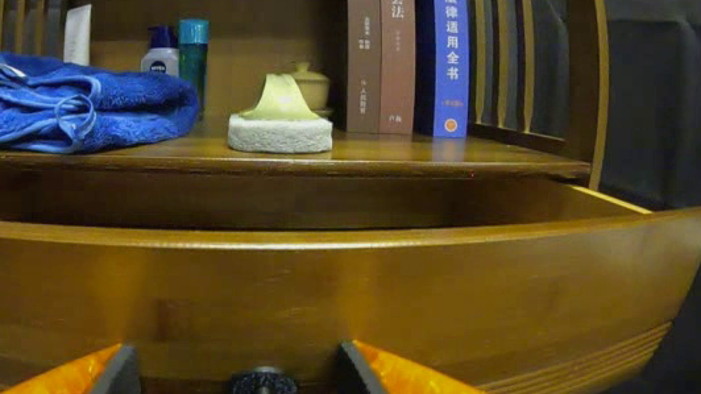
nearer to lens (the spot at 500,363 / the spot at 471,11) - The spot at 500,363
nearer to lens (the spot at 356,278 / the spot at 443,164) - The spot at 356,278
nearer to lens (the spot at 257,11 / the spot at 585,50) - The spot at 585,50
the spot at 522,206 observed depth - 35.8 cm
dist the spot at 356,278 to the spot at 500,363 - 8.9 cm
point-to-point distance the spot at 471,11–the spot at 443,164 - 30.9 cm
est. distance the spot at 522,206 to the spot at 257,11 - 45.2 cm
